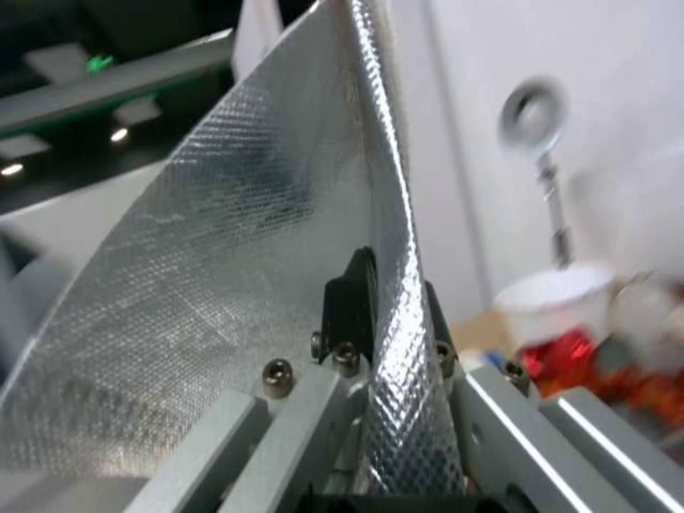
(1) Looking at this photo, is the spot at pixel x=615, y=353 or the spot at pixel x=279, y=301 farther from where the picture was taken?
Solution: the spot at pixel x=615, y=353
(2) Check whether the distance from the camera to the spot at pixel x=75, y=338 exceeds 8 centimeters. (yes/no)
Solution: yes
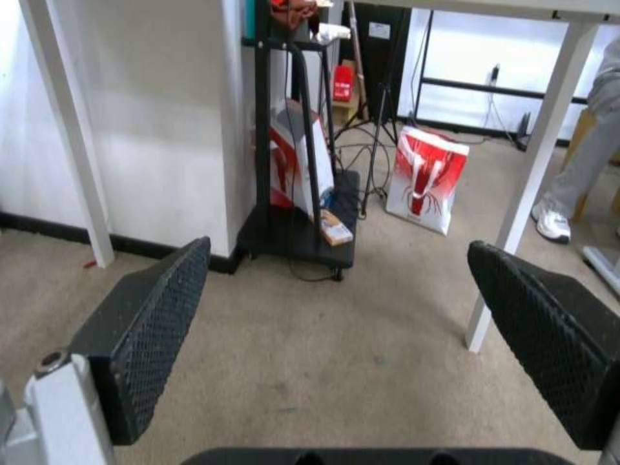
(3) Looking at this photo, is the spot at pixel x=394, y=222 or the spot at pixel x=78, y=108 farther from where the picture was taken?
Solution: the spot at pixel x=394, y=222
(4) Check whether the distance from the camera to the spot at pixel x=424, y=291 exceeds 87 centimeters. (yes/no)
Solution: yes
